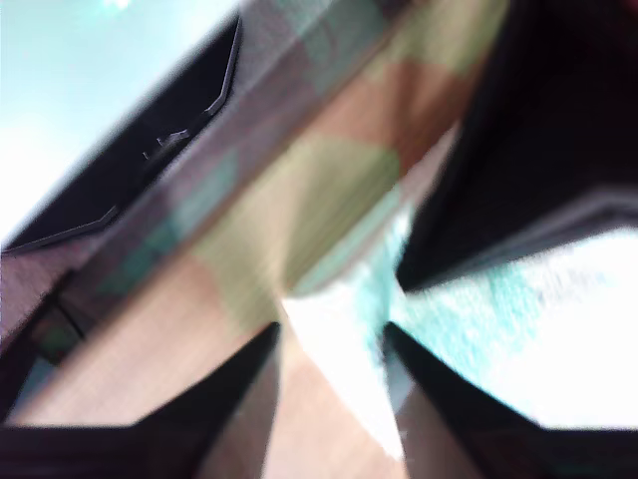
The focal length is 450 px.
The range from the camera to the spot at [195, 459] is 6.9 centimeters.
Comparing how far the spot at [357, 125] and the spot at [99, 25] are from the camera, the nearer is the spot at [99, 25].
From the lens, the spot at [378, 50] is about 13.5 centimeters away.
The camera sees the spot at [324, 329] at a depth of 13.6 centimeters.
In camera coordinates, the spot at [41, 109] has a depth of 10.5 centimeters.
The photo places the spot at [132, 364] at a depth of 12.2 centimeters.
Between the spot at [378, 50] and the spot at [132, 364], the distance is 11.3 centimeters.
